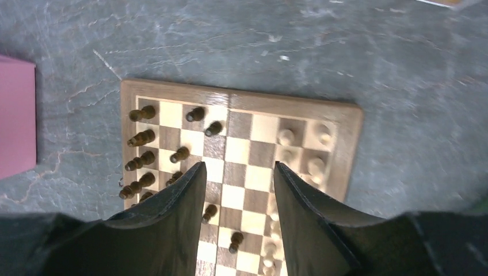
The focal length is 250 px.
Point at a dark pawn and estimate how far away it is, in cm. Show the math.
Position in the image: (237, 237)
Edges: (230, 252), (240, 232)
Size in the image = √((240 - 230)² + (252 - 232)²) = 22 px
Real size ≈ 2.7 cm
Distance = focal length · real size / size in the image = 250 · 2.7 / 22 = 30.7 cm
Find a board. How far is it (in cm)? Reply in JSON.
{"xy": [239, 152], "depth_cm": 29.4}
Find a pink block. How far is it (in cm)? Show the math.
Position in the image: (17, 79)
Edges: (18, 60), (18, 172)
Size in the image = 172 - 60 = 112 px
Real size ≈ 16.6 cm
Distance = focal length · real size / size in the image = 250 · 16.6 / 112 = 37.1 cm
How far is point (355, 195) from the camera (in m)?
0.303
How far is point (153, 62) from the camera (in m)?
0.318
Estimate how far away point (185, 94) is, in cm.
29.2
